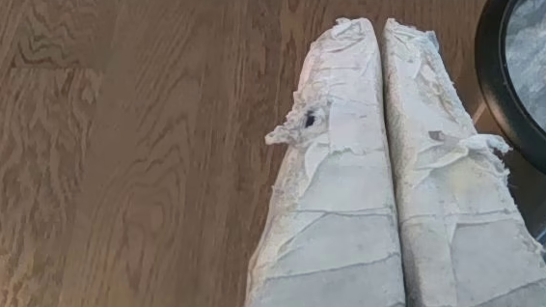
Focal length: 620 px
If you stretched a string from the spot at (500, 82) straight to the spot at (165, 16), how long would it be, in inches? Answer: roughly 22 in
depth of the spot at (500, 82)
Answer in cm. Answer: roughly 42 cm
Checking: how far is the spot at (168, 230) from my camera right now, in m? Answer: roughly 0.76 m
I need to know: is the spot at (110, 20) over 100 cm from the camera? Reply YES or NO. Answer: NO
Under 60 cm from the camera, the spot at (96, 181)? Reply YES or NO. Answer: NO
